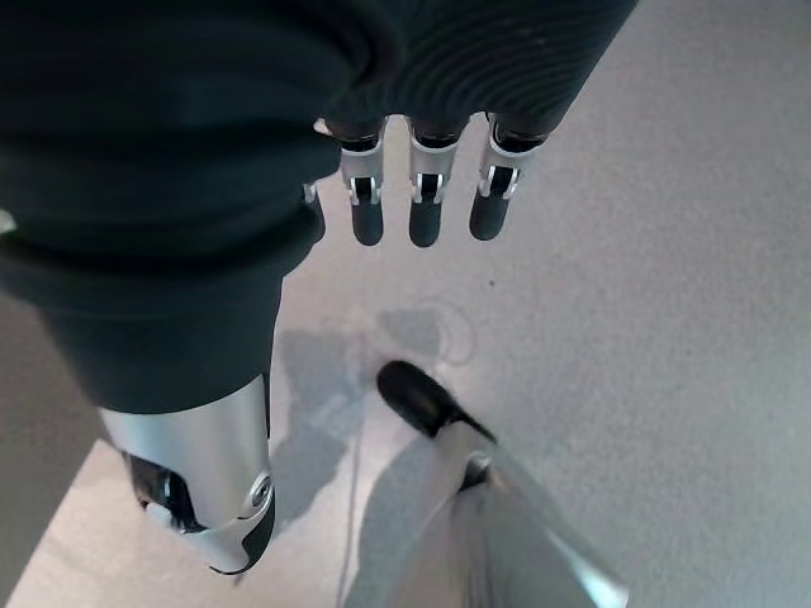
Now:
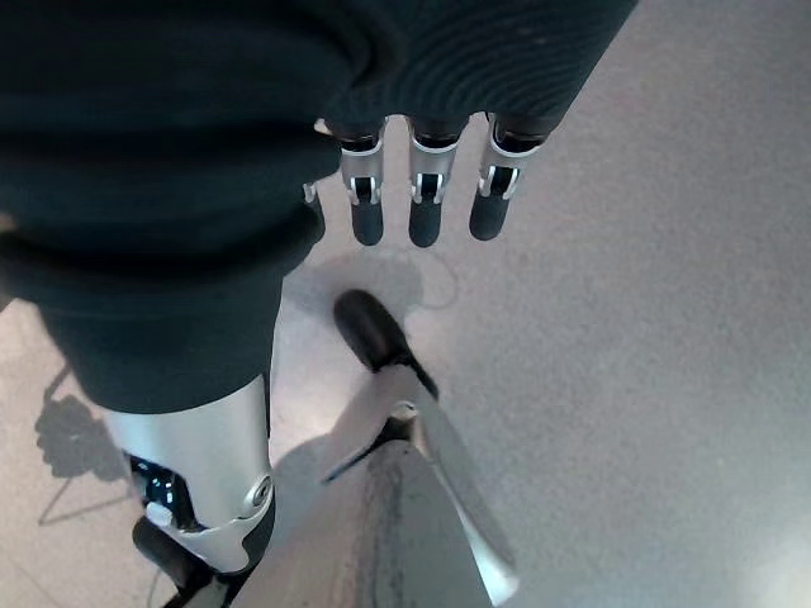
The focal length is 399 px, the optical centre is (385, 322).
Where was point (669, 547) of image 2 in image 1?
[773, 532]
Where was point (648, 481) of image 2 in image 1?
[729, 471]
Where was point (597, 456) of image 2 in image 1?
[671, 460]
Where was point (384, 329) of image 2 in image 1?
[429, 393]
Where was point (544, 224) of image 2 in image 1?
[544, 256]
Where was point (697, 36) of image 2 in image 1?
[625, 59]
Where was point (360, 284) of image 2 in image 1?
[395, 355]
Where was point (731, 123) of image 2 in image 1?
[682, 122]
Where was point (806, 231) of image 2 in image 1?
[787, 193]
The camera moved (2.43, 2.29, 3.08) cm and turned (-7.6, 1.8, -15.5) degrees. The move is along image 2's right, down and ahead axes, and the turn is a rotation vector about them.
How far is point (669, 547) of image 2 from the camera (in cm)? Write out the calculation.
Same point in image 1: (773, 532)
Lens distortion: small
Corrected for the turn = (773, 532) rotated by (7.6, -1.8, 15.5) degrees = (668, 548)
Disparity in x = 668 - 669 = -1 px, too small to triangulate
Depth by eye: about 53.7 cm
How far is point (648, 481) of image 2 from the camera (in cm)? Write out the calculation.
Same point in image 1: (729, 471)
Lens distortion: small
Corrected for the turn = (729, 471) rotated by (7.6, -1.8, 15.5) degrees = (650, 488)
Disparity in y = 488 - 481 = 7 px, too small to triangulate
Depth by eye: about 54.1 cm
